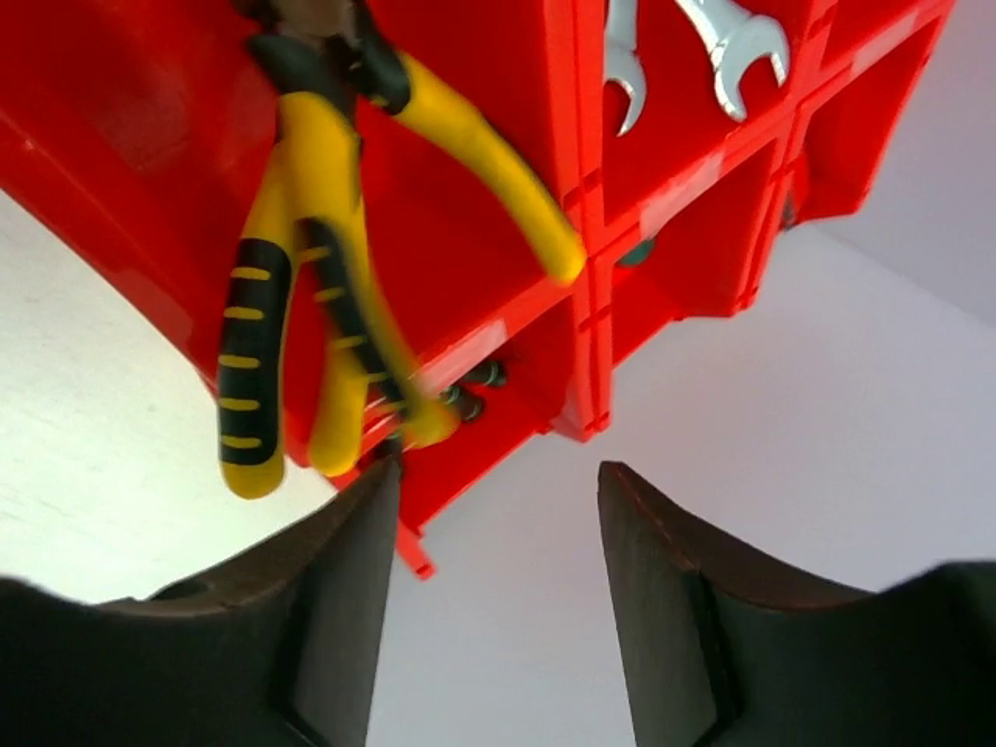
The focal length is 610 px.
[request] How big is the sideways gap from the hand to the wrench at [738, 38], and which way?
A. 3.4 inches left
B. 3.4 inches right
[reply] B.
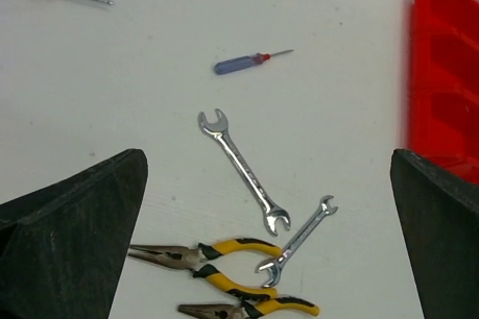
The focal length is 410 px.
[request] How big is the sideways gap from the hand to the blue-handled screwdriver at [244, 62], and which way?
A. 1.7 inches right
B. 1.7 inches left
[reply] B.
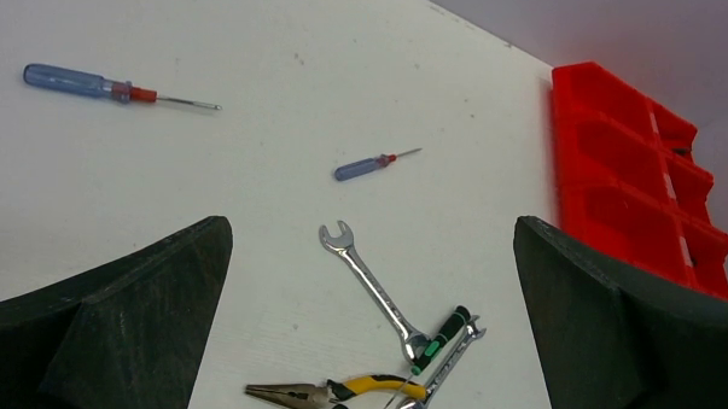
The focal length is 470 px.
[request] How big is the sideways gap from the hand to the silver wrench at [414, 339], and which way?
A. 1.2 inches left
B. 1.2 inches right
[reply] B.
